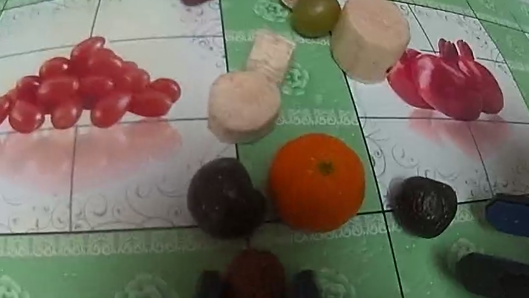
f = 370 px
how far away is the orange at (316, 177) from the red tomato at (108, 111) -> about 92 millimeters
What's the minimum gripper opening that fits around the orange at (316, 177)? -> about 33 millimeters
Which of the orange at (316, 177) and the red tomato at (108, 111) is the camera farther from? -> the red tomato
